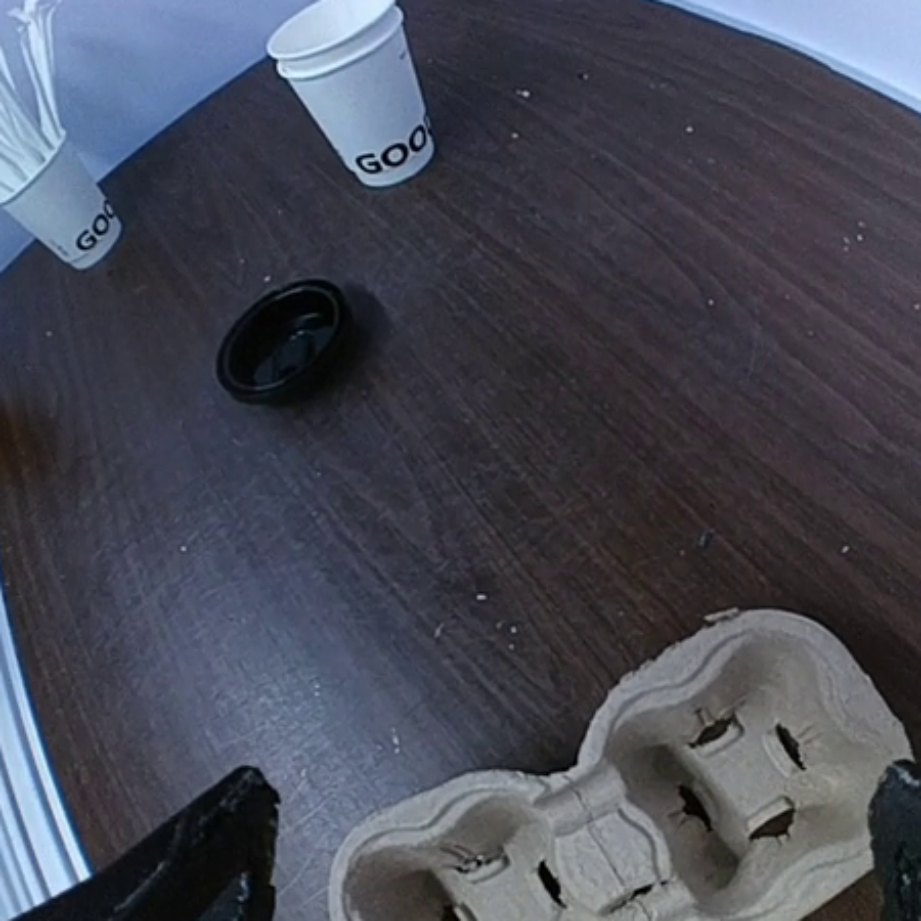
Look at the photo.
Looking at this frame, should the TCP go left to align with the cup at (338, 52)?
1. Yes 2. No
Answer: 1
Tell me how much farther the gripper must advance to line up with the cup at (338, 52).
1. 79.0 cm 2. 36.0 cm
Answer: 2
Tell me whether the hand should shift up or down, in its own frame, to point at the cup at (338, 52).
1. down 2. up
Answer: 2
